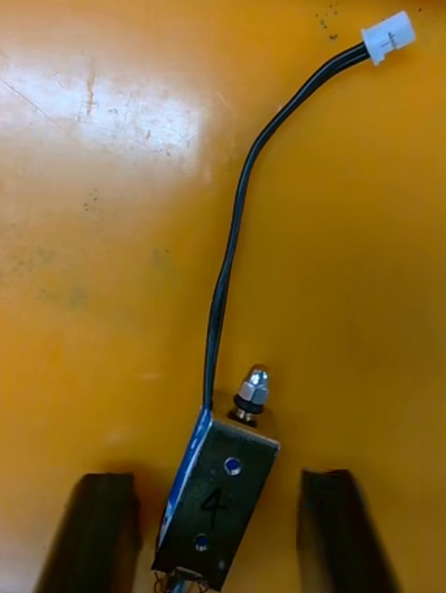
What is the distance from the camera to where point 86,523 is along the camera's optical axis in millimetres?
92

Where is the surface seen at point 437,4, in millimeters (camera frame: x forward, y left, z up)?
(93, -41, 56)

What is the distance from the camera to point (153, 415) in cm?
10.7

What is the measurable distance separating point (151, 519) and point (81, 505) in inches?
0.79

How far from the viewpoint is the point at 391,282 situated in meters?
0.103

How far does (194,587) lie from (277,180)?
7.9cm

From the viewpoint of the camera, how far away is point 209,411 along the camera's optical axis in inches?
3.79

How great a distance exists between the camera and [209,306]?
103 millimetres

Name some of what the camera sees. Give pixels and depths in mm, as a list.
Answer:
- white plug [387,41]: 88 mm

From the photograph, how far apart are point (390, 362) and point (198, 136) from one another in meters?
0.060

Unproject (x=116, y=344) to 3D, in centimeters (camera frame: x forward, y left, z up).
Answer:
(10.4, 2.1, -1.0)

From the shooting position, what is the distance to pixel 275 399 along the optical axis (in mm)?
107

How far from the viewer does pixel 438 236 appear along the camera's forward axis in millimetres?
101

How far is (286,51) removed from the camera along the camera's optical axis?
95 mm

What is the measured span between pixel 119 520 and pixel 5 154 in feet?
0.234
